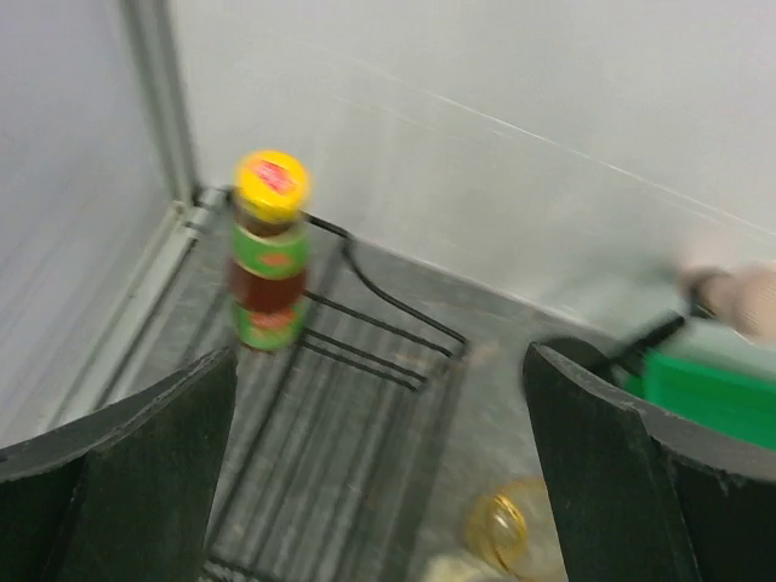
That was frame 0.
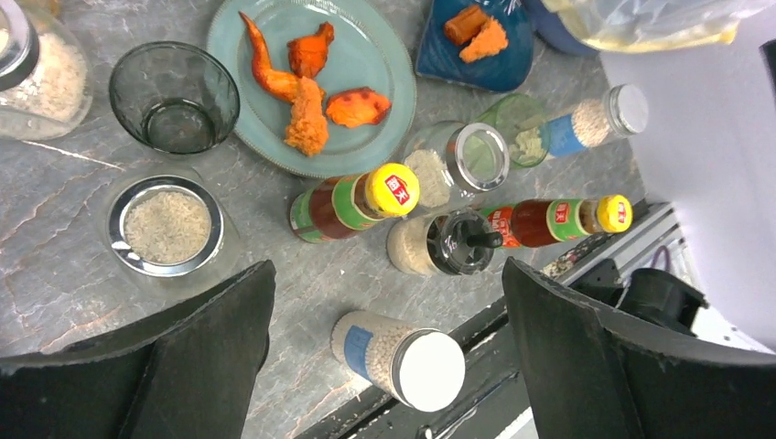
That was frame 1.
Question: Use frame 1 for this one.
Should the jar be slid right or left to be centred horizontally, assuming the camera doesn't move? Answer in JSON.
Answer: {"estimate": "right"}

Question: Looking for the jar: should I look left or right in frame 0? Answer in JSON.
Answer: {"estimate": "left"}

